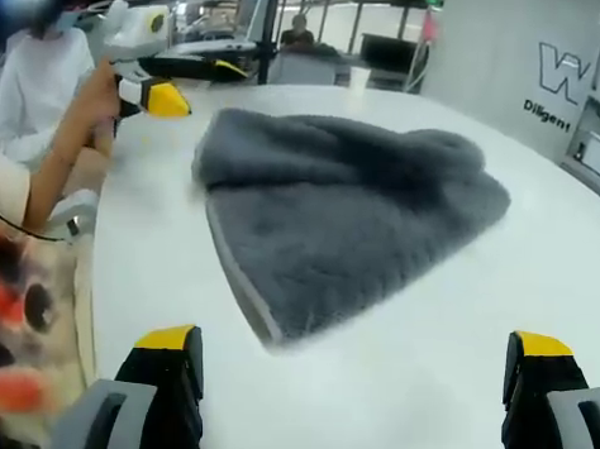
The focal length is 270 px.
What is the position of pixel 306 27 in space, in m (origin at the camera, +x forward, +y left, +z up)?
(2.638, 0.023, 2.407)

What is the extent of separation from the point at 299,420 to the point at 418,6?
14.099ft

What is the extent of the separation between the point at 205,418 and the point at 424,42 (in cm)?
302.6

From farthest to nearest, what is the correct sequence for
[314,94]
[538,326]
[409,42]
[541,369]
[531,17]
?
[409,42], [531,17], [314,94], [538,326], [541,369]

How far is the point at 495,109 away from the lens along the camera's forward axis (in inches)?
75.59

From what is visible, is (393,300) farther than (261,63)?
No

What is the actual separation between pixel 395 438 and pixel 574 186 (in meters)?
0.874

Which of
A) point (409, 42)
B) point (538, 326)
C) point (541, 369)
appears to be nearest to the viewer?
point (541, 369)

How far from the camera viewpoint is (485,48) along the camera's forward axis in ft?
5.608

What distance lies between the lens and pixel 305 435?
0.105 m

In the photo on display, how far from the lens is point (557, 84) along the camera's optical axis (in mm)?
1273

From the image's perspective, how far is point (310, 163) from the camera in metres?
0.273

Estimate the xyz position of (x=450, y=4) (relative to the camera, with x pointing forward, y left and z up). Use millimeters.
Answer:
(1728, -1434, 2306)

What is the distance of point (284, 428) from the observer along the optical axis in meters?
0.108

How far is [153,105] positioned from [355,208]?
0.210m

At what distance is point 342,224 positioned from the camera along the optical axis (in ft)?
0.750

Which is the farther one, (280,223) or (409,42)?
(409,42)

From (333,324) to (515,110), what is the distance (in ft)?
9.163

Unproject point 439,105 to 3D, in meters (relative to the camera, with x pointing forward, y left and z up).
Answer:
(0.952, -0.586, 0.515)

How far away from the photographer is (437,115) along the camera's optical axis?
739mm

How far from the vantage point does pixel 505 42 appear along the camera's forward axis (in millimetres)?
1518

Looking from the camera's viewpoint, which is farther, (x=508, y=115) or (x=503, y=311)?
(x=508, y=115)

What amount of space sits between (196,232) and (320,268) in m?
0.109
